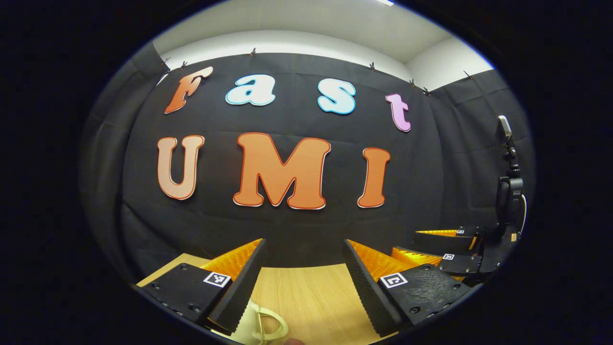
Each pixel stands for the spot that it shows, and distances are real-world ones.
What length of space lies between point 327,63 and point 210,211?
38.09 inches

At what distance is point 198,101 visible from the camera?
508 millimetres

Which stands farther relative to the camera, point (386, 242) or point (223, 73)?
point (386, 242)

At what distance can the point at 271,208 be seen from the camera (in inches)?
23.09

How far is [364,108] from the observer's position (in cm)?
59.7

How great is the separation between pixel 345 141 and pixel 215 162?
21.42 inches

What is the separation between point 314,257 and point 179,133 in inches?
36.36

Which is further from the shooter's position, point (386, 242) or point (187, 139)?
point (386, 242)

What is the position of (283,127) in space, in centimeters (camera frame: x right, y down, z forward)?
(-8.7, -21.2, 56.8)

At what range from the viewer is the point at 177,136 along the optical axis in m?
0.51

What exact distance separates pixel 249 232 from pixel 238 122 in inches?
20.69

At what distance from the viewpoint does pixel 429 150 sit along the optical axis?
0.65 m

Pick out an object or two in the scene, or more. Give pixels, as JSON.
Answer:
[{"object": "wooden table", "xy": [311, 297]}, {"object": "loop-shaped handle", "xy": [263, 326]}, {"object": "dark stand", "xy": [510, 191]}]

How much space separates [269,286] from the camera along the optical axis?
1.585 ft

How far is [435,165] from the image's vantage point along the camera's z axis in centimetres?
66.2

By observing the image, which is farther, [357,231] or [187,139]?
[357,231]

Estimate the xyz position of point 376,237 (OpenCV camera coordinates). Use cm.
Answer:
(35.0, 35.1, 65.0)

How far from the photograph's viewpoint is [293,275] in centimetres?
57.9
